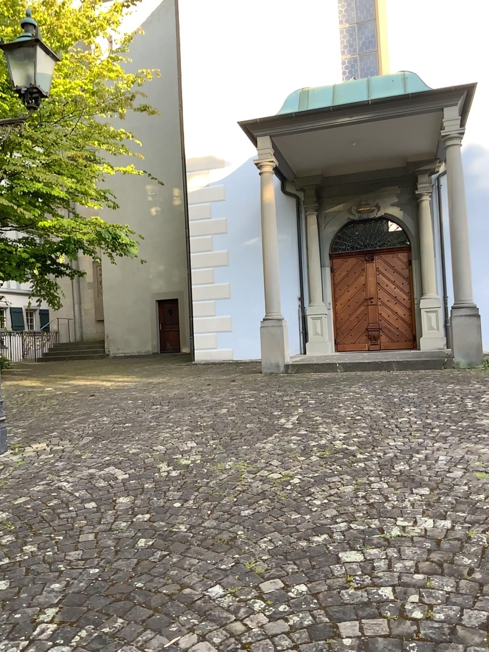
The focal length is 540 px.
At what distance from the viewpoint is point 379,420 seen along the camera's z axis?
479cm

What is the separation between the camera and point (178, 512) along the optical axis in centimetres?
318

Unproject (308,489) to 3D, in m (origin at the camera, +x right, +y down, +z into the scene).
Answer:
(0.40, 1.06, 3.37)

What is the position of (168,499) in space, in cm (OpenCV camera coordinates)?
(-47, 113, 339)

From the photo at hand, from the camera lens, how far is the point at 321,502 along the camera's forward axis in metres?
3.14

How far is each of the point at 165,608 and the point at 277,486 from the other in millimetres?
1388

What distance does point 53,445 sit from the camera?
499 cm

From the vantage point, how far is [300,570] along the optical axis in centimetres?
238

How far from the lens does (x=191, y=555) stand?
8.60 feet

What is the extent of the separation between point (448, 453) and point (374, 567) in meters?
1.66

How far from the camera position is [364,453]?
3.96 metres

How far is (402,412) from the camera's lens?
4.96m

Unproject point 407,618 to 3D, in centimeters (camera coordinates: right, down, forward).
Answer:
(60, 110, 199)

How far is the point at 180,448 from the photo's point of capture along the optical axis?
4551mm

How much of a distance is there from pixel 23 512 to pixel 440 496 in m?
2.48
